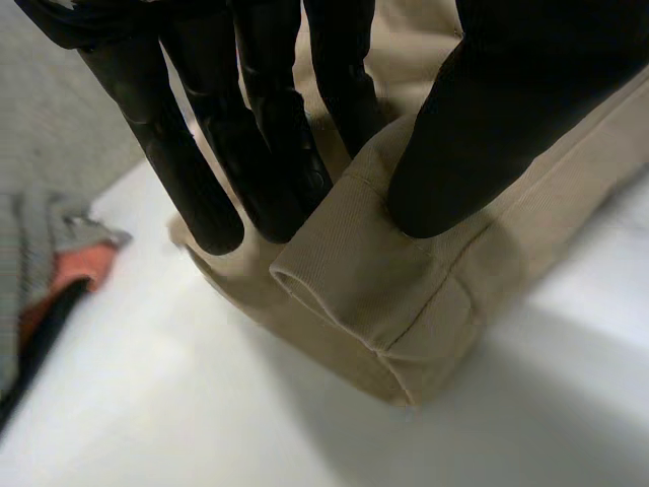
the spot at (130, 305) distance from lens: 11.0 in.
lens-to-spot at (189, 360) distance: 8.0 in.
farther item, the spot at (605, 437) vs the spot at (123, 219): The spot at (123, 219).
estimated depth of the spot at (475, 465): 4.8 in.
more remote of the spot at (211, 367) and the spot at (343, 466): The spot at (211, 367).
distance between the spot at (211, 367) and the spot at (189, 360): 0.7 in.
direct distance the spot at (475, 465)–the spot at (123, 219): 16.9 in.
